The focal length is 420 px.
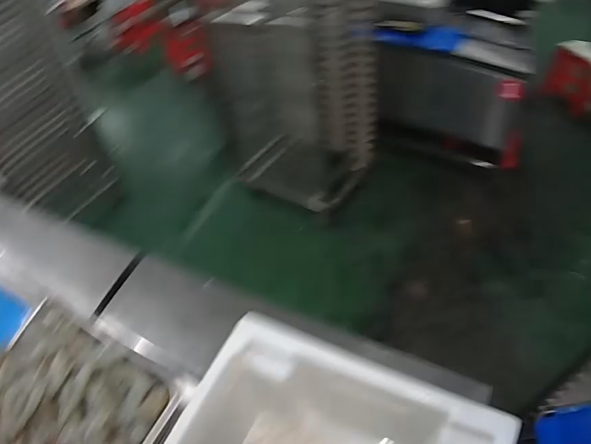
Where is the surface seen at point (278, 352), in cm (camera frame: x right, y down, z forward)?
(-2.3, 17.3, 53.6)

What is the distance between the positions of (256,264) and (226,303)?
1.053 metres

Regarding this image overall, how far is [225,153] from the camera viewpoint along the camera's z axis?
7.207 ft

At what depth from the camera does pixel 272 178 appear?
197.9 centimetres

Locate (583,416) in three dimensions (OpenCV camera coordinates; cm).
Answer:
(65.9, 40.8, 70.3)

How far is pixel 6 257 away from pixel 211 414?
984 mm

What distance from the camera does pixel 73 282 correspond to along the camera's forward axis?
3.272 ft

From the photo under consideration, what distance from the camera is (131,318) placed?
0.822m

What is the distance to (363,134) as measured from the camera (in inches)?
72.84

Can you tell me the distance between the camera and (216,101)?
7.815 ft

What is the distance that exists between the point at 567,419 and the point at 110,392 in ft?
3.029

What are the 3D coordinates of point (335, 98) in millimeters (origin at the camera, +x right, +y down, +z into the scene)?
(151, -476, 1553)

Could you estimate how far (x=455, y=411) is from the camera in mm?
454

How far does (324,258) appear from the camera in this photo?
1.912m

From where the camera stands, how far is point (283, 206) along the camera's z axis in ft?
6.665
